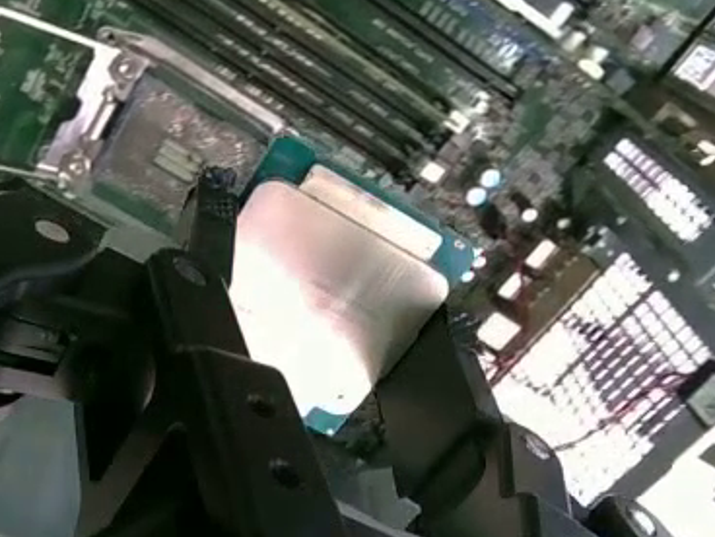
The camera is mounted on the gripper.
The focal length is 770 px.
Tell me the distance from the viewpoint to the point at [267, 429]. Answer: approximately 3 inches
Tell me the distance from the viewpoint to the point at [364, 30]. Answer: approximately 12 inches
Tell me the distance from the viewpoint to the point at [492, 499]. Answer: approximately 4 inches
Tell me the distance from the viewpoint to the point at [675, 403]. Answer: approximately 10 inches
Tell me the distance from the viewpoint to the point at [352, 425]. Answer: approximately 15 inches
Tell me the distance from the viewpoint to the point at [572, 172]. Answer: approximately 14 inches
